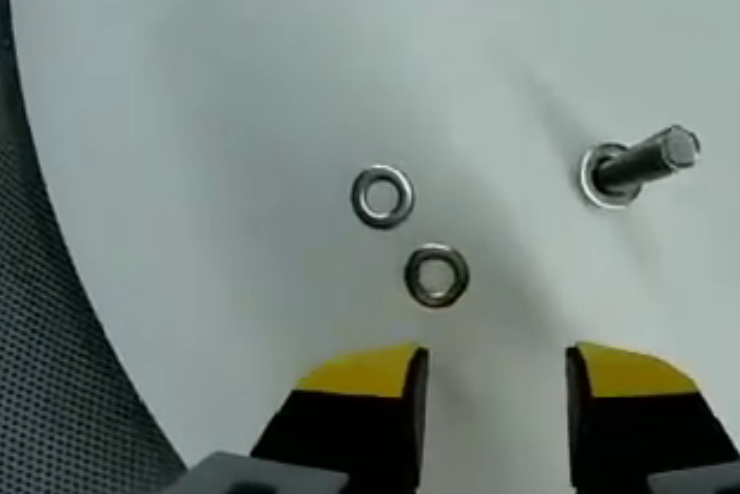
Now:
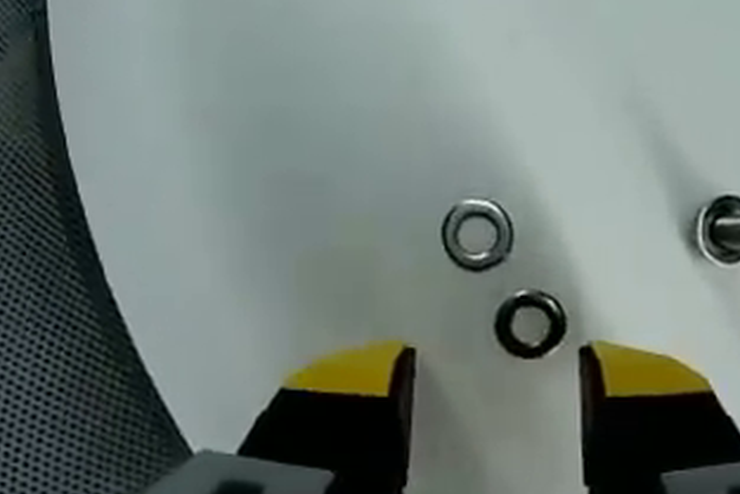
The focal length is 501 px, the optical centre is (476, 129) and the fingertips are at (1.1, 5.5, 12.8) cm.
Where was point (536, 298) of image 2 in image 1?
[440, 251]
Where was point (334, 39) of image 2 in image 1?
[256, 41]
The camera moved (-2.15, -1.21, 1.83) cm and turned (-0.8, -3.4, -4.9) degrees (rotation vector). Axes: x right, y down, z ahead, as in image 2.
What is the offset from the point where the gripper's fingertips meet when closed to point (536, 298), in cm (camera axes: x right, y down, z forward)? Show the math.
Match in image 1: (440, 251)
Lens distortion: small
Without the rotation = (440, 251) rotated by (0.8, 3.4, 4.9) degrees = (460, 241)
Parallax in x = 460 - 536 = -76 px
Pixels from centre = 460 - 476 = -16 px
Depth = (focal length * move right - pixels from centre * move ahead) / parallax = (501 * (-2.15) - (-16) * 1.83) / (-76) = (-1077.15 - (-29.28)) / (-76) = -1047.87 / (-76) = 13.8 cm
Right of the camera ≈ 1.7 cm
Down from the camera ≈ 4.9 cm
Offset = (right, down, depth) - fingertips = (1.7, 4.9, 13.8) - (1.1, 5.5, 12.8) = (0.6, -0.6, 1.0) cm
Between the fingers? maybe
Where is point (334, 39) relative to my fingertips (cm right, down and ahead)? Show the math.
Match in image 1: (256, 41)
Lens distortion: too large to triangulate
Depth ≈ 14.7 cm
Right of the camera ≈ -4.3 cm
Down from the camera ≈ -2.8 cm
Offset = (right, down, depth) - fingertips = (-4.3, -2.8, 14.7) - (1.1, 5.5, 12.8) = (-5.4, -8.3, 1.9) cm
Between the fingers? no
